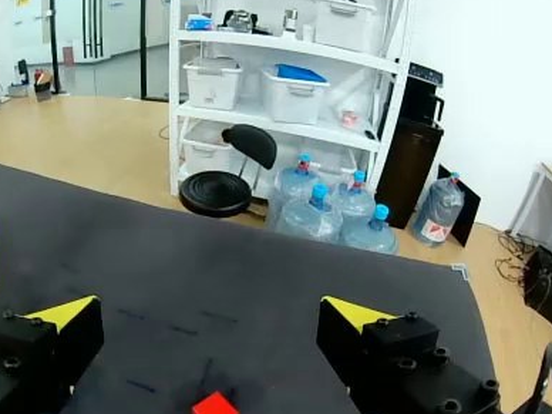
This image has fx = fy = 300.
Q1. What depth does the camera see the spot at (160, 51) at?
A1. around 289.7 cm

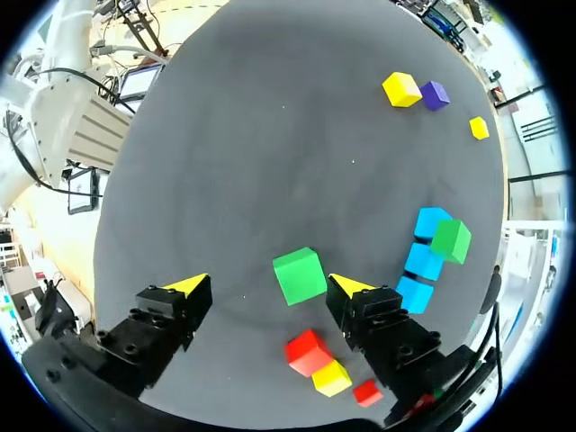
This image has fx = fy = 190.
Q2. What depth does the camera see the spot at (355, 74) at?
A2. around 15.6 cm

